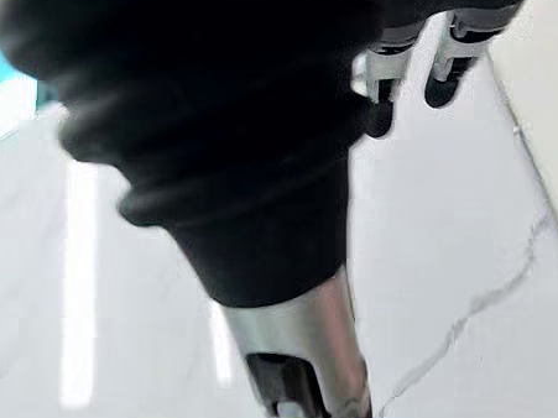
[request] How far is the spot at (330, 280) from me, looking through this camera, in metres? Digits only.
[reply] 0.061
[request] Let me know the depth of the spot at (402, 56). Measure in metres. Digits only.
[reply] 0.138
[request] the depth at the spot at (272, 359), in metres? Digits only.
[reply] 0.064
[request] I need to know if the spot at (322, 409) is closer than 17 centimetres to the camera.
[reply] Yes
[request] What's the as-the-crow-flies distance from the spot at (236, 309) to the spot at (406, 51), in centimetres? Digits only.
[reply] 11.7
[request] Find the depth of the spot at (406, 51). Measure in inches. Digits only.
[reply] 5.3
